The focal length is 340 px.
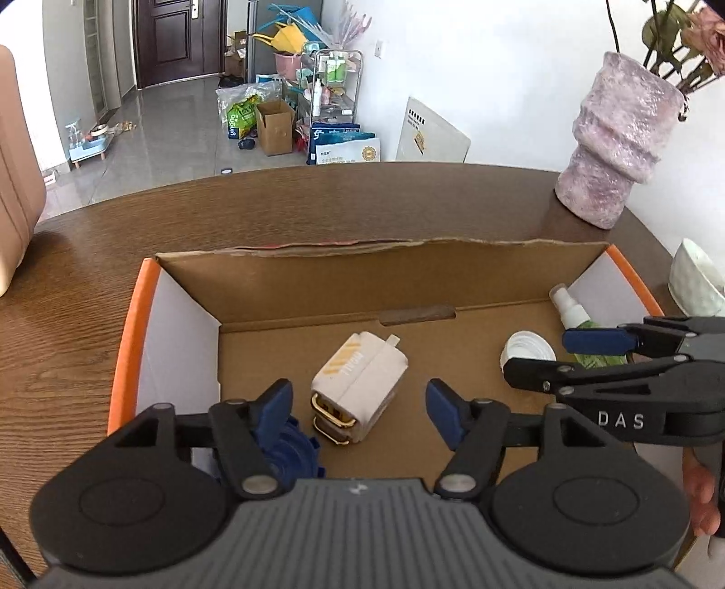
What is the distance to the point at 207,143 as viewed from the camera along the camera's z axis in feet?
6.423

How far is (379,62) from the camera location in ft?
4.291

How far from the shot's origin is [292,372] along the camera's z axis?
19.6 centimetres

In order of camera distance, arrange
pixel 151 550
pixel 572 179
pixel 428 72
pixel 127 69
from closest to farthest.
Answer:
pixel 151 550 → pixel 572 179 → pixel 428 72 → pixel 127 69

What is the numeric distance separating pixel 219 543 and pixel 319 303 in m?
0.171

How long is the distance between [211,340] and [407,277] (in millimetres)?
123

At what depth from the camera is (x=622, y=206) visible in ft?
1.179

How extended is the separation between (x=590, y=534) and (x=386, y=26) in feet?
5.695

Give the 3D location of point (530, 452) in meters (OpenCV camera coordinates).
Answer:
(0.104, 0.092, 0.174)

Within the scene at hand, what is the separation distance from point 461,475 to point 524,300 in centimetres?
23.1

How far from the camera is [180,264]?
0.158m

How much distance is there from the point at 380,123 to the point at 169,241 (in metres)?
1.442

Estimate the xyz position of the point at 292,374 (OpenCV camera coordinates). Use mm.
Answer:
(-40, 43, 195)

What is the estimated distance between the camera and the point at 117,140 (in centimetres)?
197.4

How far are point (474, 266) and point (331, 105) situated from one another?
5.809 ft

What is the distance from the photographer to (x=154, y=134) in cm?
204.7

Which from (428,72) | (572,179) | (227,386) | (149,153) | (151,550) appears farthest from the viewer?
(149,153)

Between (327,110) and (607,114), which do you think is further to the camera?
(327,110)

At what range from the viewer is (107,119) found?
7.435 ft

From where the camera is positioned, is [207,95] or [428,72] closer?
[428,72]

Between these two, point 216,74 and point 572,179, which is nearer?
point 572,179

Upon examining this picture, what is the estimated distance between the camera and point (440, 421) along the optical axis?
11.2 centimetres

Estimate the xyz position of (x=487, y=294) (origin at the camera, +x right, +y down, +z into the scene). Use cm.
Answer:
(9.5, -0.6, 24.1)
